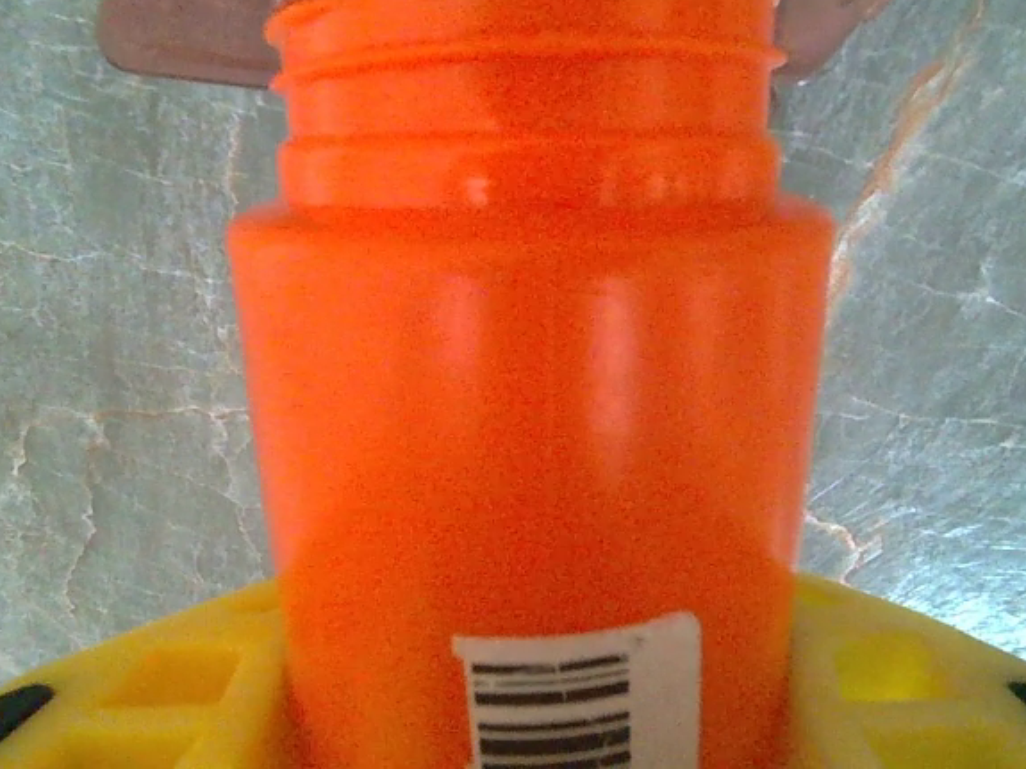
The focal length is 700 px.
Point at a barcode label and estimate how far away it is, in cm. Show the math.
Pixel: (573, 689)
Endpoints: (466, 690), (700, 690)
Apparent size = 700 - 466 = 234 px
Actual size ≈ 2.0 cm
Distance = focal length * actual size / apparent size = 700 * 2.0 / 234 = 6.0 cm
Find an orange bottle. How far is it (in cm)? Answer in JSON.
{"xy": [529, 430], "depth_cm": 5.1}
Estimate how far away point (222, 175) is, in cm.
13.0
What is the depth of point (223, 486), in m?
0.181
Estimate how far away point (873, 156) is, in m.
0.109
